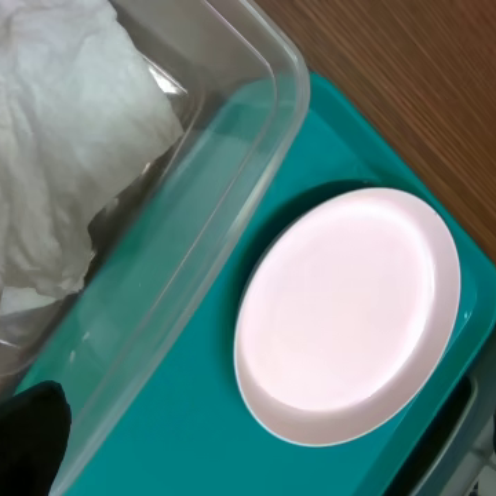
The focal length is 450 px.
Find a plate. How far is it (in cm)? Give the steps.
Position in the image: (347, 316)
Edges: (296, 443), (397, 191)
Span in the image = sqrt((397 - 296)^2 + (443 - 191)^2) = 271 px
True span ≈ 18.5 cm
Depth = focal length * true span / span in the image = 450 * 18.5 / 271 = 30.7 cm
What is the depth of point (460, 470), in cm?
35.3
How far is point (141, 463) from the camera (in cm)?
28.1
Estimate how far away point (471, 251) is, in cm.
36.2
